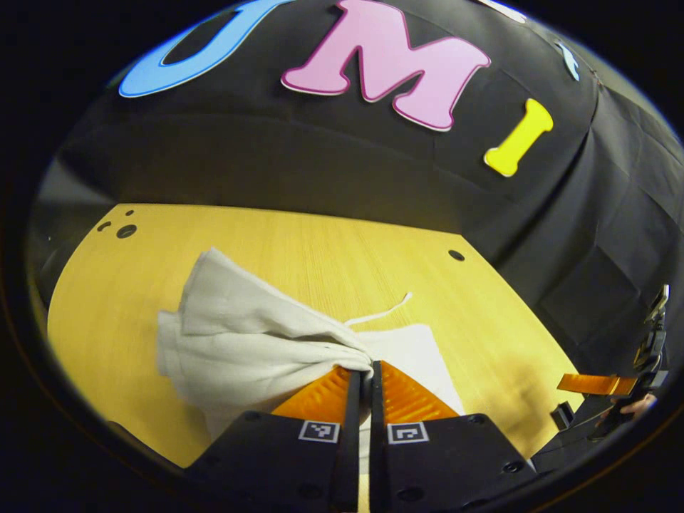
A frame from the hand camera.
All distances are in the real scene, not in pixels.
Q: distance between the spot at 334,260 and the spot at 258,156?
27.8 cm

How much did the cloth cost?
The photo can't show what the cloth cost.

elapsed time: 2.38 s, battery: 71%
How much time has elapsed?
2.38 seconds have elapsed.

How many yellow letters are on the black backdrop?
There is one yellow letter.

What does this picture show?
A gripper with orange fingers is pinching a whitish cloth over a light wooden table, with big colourful letters on a black backdrop behind it.

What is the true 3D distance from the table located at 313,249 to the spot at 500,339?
43.1 cm

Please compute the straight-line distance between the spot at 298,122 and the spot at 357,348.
39.2 cm

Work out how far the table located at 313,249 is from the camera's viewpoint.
45.5 cm

